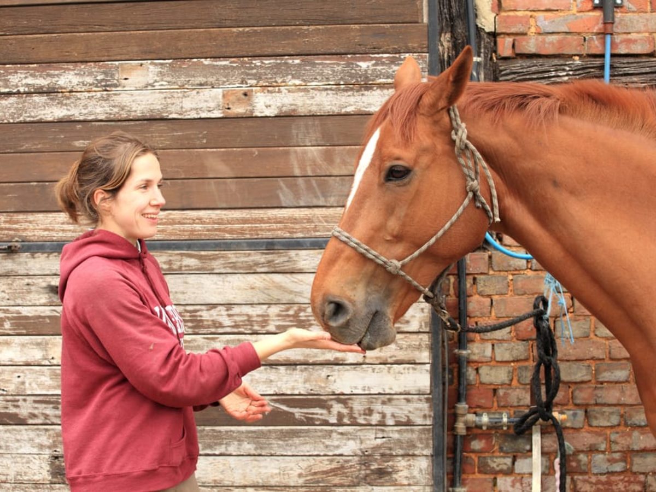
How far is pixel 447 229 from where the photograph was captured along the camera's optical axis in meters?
1.90

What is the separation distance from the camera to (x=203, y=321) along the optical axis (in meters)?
3.28

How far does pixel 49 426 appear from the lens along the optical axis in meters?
3.32

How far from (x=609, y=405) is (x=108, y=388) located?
2.34 meters

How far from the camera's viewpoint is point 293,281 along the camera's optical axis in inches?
128

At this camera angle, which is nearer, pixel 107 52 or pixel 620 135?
pixel 620 135

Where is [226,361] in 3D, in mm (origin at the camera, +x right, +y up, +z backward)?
(-255, -289, -1812)

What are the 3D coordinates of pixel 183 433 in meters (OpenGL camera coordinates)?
(-0.38, -0.50, -1.92)

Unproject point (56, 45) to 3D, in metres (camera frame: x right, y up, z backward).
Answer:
(-1.24, 0.91, -3.30)

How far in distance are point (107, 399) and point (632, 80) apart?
8.46 feet

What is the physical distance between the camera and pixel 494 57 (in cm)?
324

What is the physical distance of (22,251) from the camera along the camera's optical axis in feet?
10.9

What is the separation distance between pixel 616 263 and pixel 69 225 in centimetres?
242

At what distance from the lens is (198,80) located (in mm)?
3264

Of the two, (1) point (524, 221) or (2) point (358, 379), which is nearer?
(1) point (524, 221)

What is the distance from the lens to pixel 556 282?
311 centimetres

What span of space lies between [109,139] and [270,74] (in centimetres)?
143

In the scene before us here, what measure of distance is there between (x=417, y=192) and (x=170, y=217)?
1.66 meters

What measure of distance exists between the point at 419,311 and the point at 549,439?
842mm

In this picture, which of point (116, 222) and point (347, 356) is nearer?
point (116, 222)

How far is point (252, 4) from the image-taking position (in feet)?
10.6
